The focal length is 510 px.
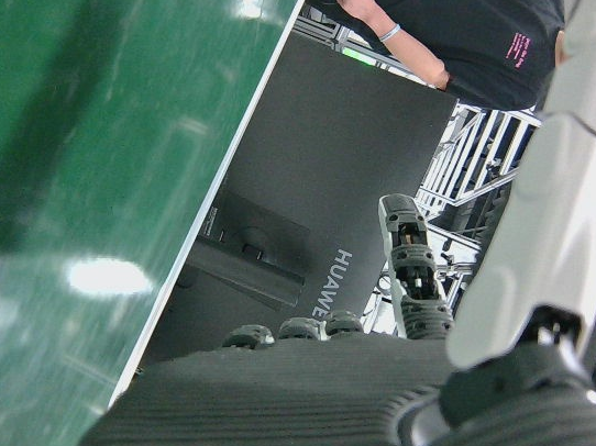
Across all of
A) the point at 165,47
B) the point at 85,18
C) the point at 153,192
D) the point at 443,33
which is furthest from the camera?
the point at 443,33

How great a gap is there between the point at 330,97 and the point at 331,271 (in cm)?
20.9

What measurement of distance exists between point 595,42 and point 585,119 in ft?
0.042

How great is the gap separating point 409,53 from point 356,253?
0.979 metres

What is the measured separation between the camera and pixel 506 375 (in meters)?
0.065

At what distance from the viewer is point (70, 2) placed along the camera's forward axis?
9.2 cm

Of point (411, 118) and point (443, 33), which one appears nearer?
point (411, 118)

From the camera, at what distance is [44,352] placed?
0.154 metres

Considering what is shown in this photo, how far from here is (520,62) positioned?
142.7 centimetres

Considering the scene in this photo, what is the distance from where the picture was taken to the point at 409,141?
1.879ft

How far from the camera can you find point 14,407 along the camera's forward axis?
0.151 metres

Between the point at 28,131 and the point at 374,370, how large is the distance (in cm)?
7.7

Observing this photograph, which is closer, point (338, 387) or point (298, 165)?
point (338, 387)

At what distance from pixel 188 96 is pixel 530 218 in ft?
0.436

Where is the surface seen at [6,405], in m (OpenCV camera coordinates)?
(-0.081, 0.051, 0.145)

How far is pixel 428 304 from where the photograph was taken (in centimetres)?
18.9

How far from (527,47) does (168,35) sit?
59.66 inches

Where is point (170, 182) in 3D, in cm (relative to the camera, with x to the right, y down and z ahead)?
(-4.9, -1.6, 20.0)

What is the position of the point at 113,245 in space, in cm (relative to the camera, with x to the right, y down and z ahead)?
(-6.1, 0.7, 17.0)

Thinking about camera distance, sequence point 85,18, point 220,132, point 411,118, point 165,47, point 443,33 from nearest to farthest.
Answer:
point 85,18 → point 165,47 → point 220,132 → point 411,118 → point 443,33

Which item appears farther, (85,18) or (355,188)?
(355,188)

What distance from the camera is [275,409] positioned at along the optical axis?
7.6cm

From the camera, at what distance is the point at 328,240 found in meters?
0.618
